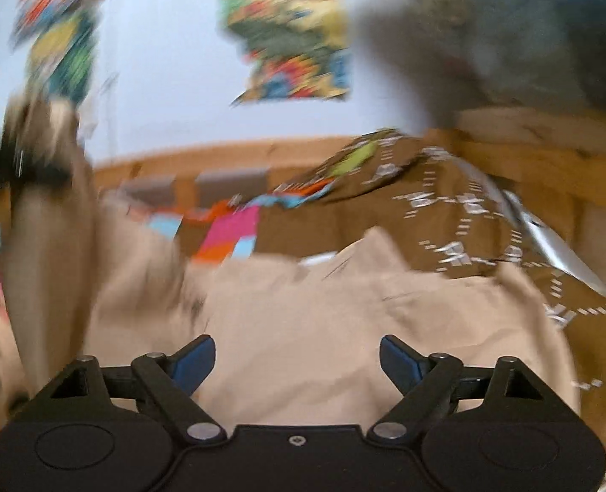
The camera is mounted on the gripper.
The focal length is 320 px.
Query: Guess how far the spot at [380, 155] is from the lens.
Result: ~18.6in
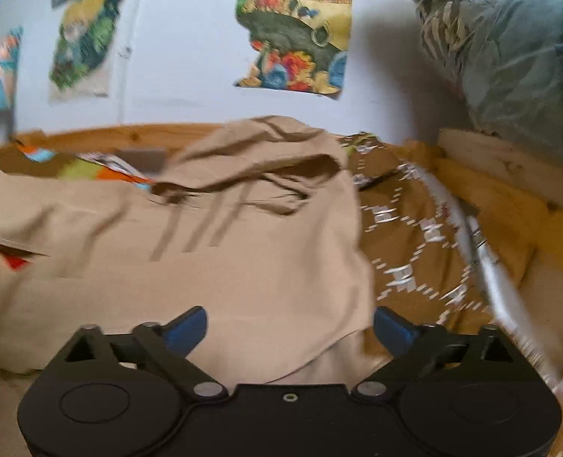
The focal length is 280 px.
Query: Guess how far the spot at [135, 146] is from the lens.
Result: ~21.8in
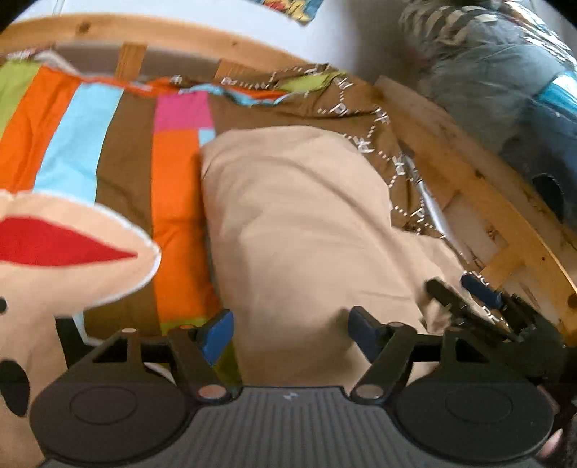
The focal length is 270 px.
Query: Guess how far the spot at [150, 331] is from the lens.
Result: ~7.4in
